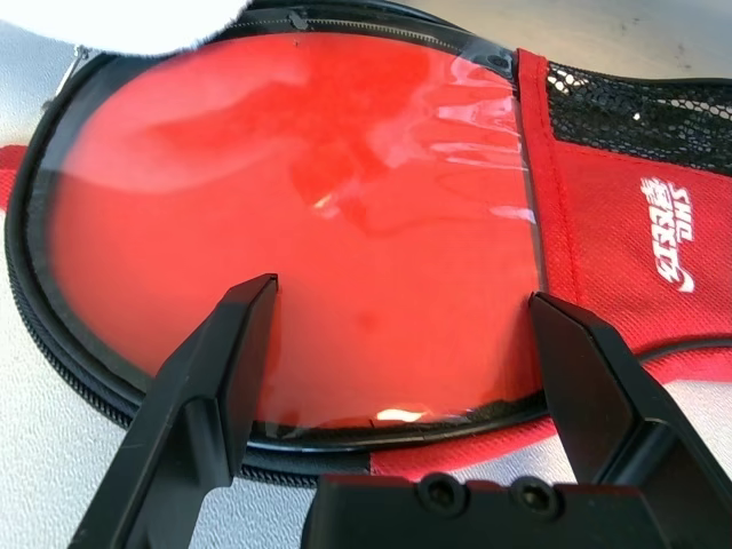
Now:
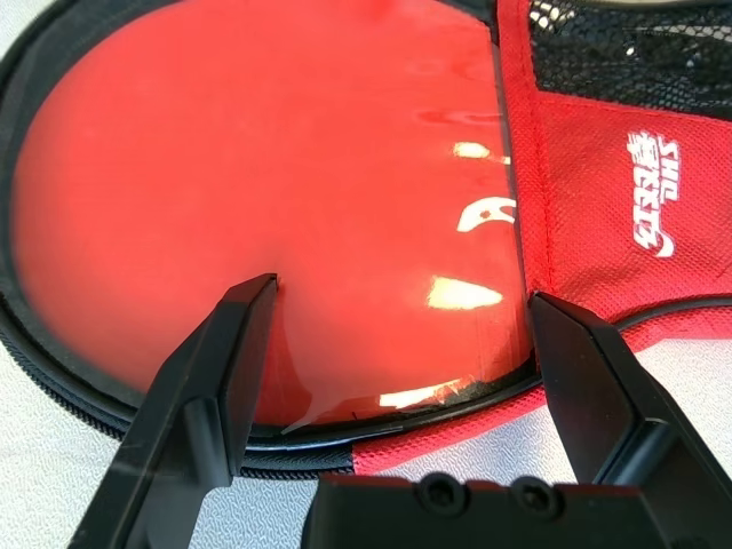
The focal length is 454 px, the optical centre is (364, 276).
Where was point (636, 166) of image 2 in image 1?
[651, 205]
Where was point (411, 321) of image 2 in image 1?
[425, 323]
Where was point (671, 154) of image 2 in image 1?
[683, 199]
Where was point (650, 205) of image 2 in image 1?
[668, 242]
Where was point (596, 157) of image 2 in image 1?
[614, 195]
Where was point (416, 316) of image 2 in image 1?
[431, 318]
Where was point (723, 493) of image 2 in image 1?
on the gripper
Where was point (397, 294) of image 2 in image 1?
[414, 296]
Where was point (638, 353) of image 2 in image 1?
hidden
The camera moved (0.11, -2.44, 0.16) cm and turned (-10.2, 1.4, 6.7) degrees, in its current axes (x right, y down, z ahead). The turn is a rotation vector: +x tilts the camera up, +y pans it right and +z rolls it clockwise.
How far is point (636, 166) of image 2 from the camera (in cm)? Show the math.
Same point in image 1: (651, 205)
Lens distortion: small
Without the rotation = (651, 205) rotated by (10.2, -1.4, -6.7) degrees = (635, 86)
Disparity in y = 86 - 166 = -80 px
Pixels from centre = 86 - 276 = -190 px
Depth = (focal length * move down - pixels from centre * move ahead) / disparity = (454 * (-2.44) - (-190) * 0.16) / (-80) = (-1107.76 - (-30.4)) / (-80) = -1077.36 / (-80) = 13.5 cm
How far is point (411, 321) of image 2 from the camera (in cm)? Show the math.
Same point in image 1: (425, 323)
Lens distortion: small
Without the rotation = (425, 323) rotated by (10.2, -1.4, -6.7) degrees = (414, 235)
Disparity in y = 235 - 321 = -86 px
Pixels from centre = 235 - 276 = -41 px
Depth = (focal length * move down - pixels from centre * move ahead) / disparity = (454 * (-2.44) - (-41) * 0.16) / (-86) = (-1107.76 - (-6.56)) / (-86) = -1101.2 / (-86) = 12.8 cm
